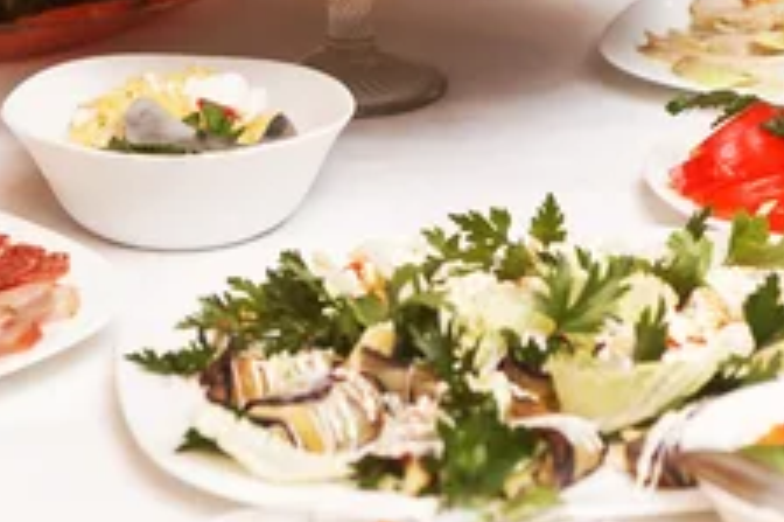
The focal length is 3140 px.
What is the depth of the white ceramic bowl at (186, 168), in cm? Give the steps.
Endpoints: (1, 117), (353, 117)
Actual size ≈ 24.0 cm
Size in the image = 353 − 1 = 352 px
Depth = focal length × actual size ÷ size in the image = 3140 × 24.0 ÷ 352 = 214.1 cm
